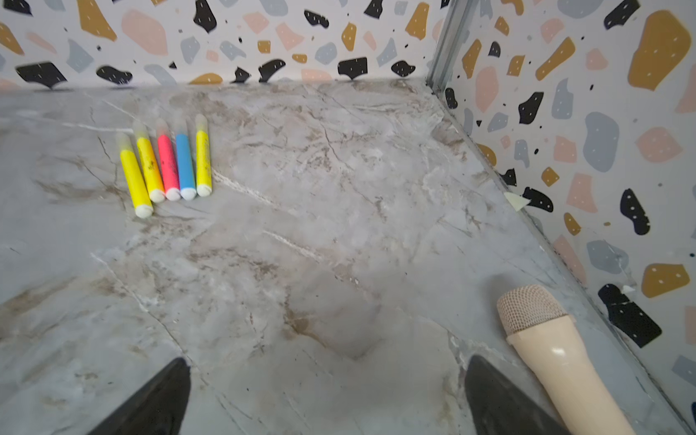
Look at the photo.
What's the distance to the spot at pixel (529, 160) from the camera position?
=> The depth is 407 mm.
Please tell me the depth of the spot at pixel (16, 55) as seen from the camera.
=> Estimated at 369 mm.
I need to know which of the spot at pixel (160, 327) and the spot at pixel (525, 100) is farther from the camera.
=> The spot at pixel (525, 100) is the farther one.
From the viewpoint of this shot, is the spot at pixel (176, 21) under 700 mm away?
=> Yes.
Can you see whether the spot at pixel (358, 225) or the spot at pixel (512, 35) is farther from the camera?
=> I think the spot at pixel (512, 35).
